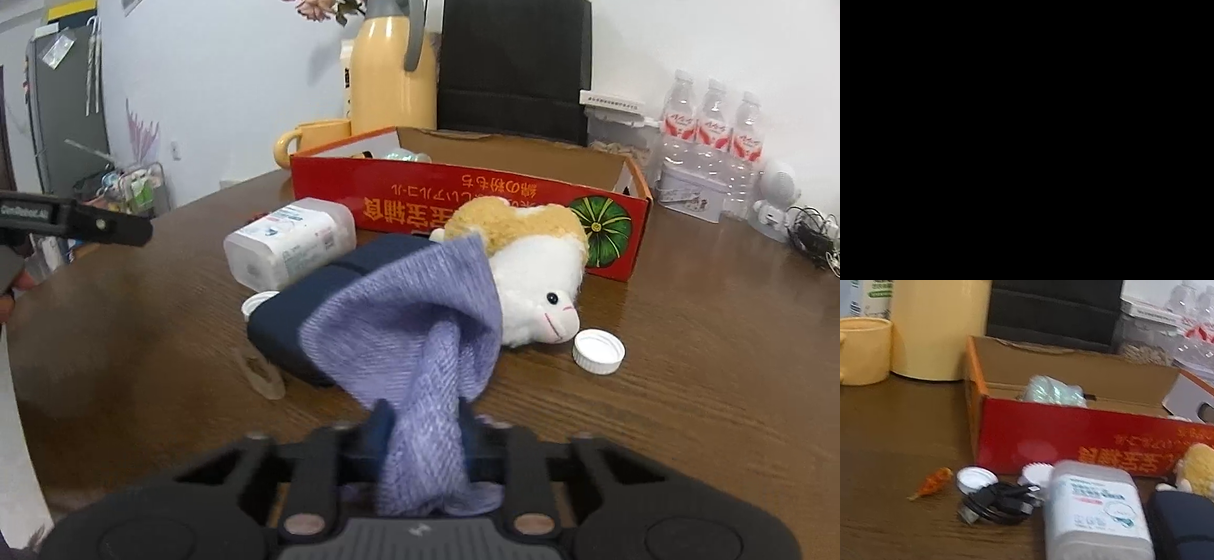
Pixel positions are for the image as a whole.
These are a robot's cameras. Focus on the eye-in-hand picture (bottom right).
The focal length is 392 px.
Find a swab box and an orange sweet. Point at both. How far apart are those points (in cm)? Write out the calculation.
Swab box: pixel (1092, 520), depth ≈ 23.3 cm
Orange sweet: pixel (933, 483), depth ≈ 29.8 cm
Offset in the image plane ≈ 11.1 cm
Depth offset = 29.8 - 23.3 = 6.5 cm
Total distance = sqrt(offset in the image plane^2 + depth offset^2) = sqrt(11.1^2 + 6.5^2) = 12.9 cm
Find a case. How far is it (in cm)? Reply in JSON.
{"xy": [1202, 540], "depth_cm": 25.0}
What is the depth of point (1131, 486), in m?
0.270
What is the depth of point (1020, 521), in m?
0.287
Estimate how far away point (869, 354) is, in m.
0.470
